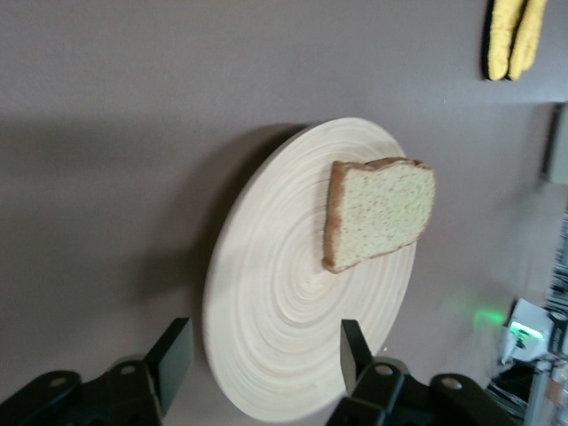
(1) Teleop check — nudging the hand 7 cm forward, would it still be short of the plate located at 293,292?
Solution: yep
(2) Sideways distance, fingertips to the plate located at 293,292? Reply in plain English.
Solution: Laterally, the plate located at 293,292 lies away from the gripper tips by 1.7 cm right.
